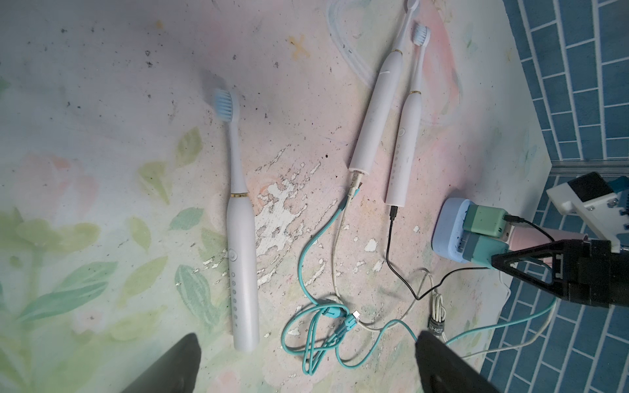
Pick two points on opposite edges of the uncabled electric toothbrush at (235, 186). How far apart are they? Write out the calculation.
Actual span ≈ 21.0 cm
Opposite edges: (228, 91), (249, 351)
Span in pixels = √((249 - 228)² + (351 - 91)²) = 261 px
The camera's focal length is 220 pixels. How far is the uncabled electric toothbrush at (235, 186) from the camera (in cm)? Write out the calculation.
Distance = focal length × actual span / span in pixels = 220 × 21.0 / 261 = 17.7 cm
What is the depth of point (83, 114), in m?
0.142
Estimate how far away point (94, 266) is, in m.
0.155
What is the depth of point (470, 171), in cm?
40.9
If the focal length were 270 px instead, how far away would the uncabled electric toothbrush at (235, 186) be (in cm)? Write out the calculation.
Distance = focal length × actual span / span in pixels = 270 × 21.0 / 261 = 21.7 cm
